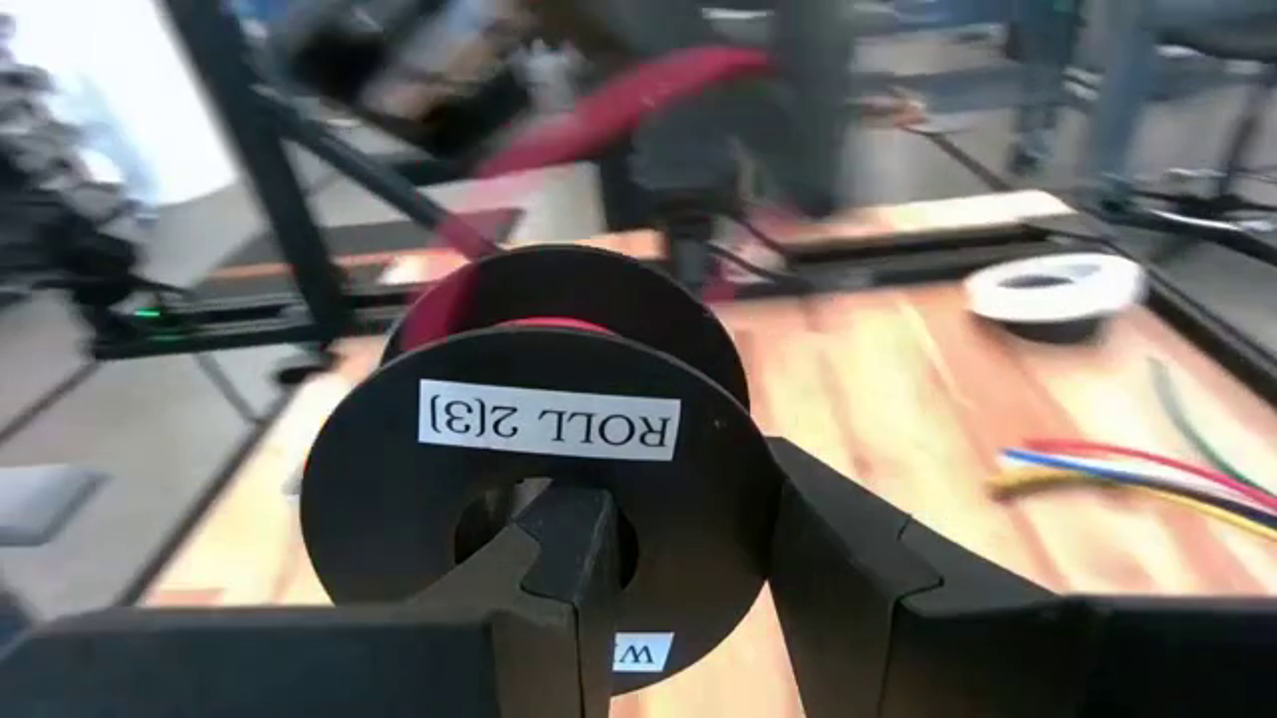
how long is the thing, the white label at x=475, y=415 ~3 centimetres
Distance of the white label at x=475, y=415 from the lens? ~9 centimetres
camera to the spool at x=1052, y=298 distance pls ~49 centimetres
